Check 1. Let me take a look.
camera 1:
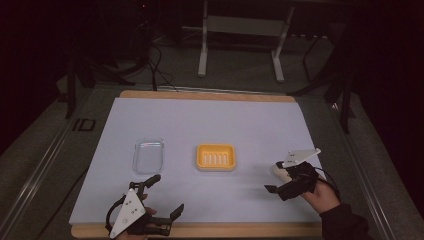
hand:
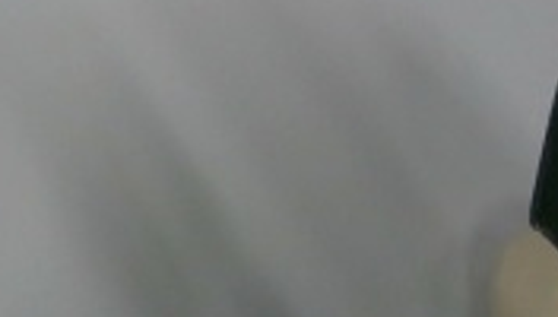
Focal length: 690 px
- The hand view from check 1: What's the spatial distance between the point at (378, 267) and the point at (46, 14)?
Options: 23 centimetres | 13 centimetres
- 13 centimetres
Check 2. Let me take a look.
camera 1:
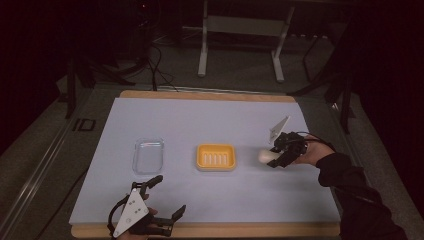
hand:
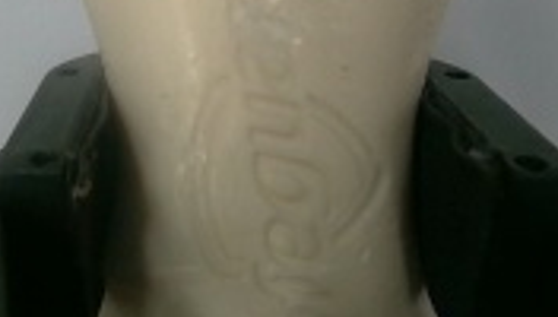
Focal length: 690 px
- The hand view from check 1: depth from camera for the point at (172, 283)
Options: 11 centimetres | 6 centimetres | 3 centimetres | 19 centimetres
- 19 centimetres
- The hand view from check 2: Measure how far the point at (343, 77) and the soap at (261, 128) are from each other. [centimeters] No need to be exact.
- 1 centimetre
